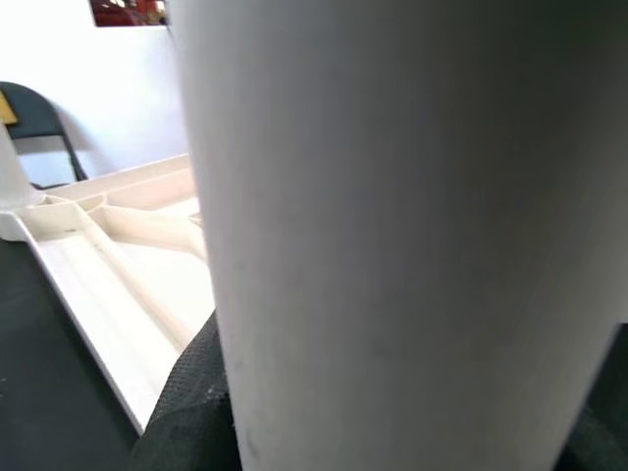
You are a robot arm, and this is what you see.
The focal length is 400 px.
Work out whether the spot at pixel (473, 138) or the spot at pixel (196, 378) is the more distant one. Reply in plain English.
Farther: the spot at pixel (196, 378)
Which of the two, the spot at pixel (494, 176) or the spot at pixel (199, 369), is further from the camera? Reply in plain English.
The spot at pixel (199, 369) sits farther back.
From the spot at pixel (380, 290), how far is the spot at pixel (241, 245)? Reply in plain English.
Around 1.8 cm, point to point.
From this vantage point, how far off is the spot at pixel (380, 290)? Reply in plain English.
Somewhere near 4.7 cm.
